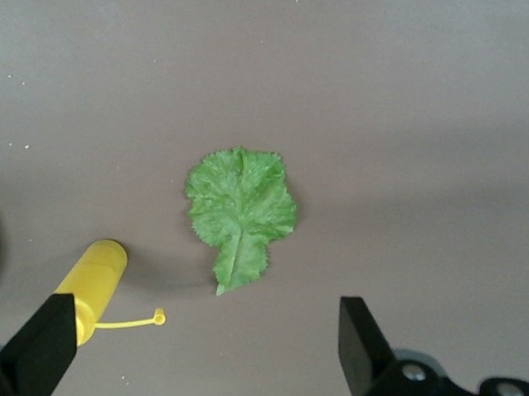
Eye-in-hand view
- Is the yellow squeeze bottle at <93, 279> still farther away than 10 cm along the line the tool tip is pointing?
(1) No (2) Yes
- (2) Yes
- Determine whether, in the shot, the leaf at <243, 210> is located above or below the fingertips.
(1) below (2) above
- (2) above
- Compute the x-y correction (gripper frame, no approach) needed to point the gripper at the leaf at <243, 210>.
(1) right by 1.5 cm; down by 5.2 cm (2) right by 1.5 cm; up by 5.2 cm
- (1) right by 1.5 cm; down by 5.2 cm
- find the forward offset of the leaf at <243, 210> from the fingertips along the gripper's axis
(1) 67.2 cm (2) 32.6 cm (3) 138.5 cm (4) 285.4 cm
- (2) 32.6 cm
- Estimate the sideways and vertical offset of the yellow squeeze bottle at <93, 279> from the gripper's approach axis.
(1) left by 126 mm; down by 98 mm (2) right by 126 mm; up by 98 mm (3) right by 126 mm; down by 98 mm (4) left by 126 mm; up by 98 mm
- (1) left by 126 mm; down by 98 mm
